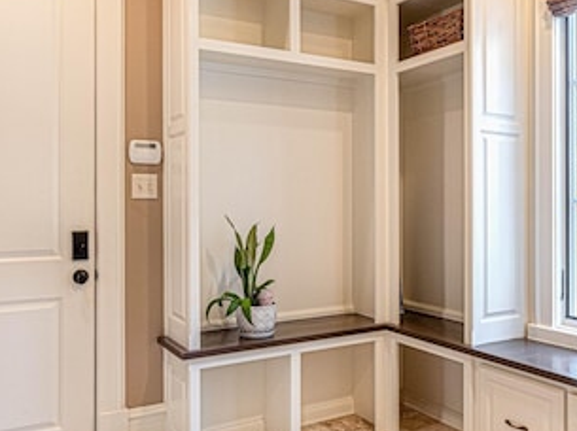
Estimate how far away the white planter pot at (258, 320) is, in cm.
276.6
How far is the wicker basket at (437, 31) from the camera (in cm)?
287.5
